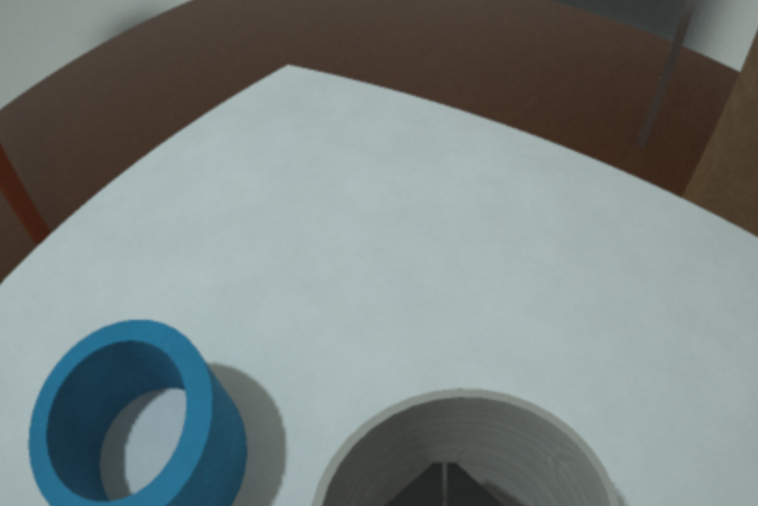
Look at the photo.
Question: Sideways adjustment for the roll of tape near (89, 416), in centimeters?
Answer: left: 18.0 centimeters

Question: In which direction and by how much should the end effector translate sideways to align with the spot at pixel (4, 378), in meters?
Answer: left: 0.288 meters

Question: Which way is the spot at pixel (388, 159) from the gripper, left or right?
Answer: left

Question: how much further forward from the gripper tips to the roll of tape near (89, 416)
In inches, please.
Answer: around 1.3 inches

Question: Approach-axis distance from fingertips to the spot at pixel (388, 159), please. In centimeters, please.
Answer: around 19.5 centimeters

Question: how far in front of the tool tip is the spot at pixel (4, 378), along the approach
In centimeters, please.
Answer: around 5.3 centimeters

